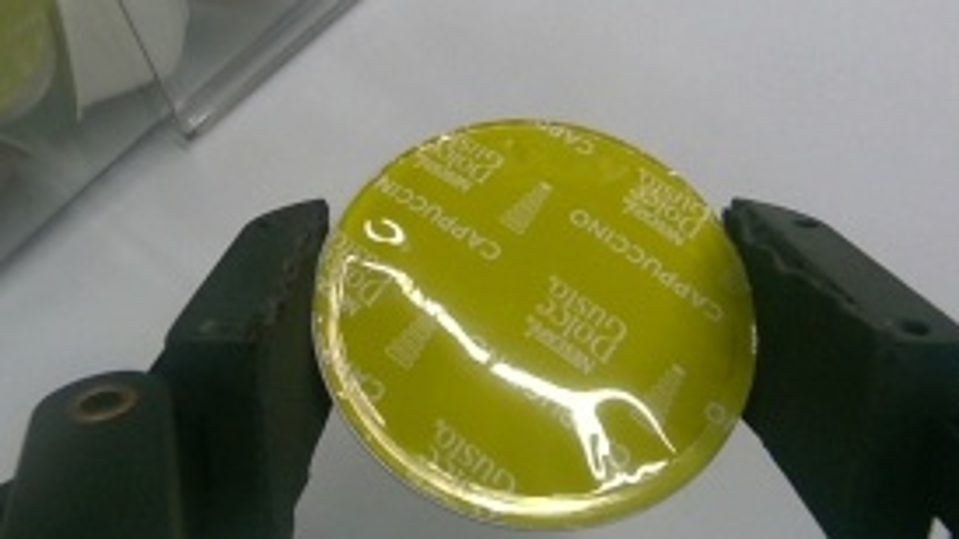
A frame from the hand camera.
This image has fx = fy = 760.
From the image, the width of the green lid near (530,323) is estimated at 5.0 centimetres.
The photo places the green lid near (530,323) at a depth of 8.8 centimetres.
